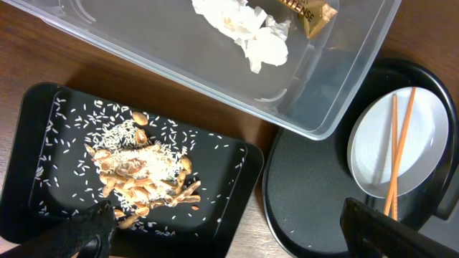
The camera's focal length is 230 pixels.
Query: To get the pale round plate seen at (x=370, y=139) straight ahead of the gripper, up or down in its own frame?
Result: down
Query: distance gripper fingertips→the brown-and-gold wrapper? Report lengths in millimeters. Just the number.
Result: 277
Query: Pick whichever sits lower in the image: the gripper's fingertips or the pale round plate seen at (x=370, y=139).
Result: the gripper's fingertips
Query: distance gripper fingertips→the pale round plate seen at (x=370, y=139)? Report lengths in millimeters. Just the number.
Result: 363
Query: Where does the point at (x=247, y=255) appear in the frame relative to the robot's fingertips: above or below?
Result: below
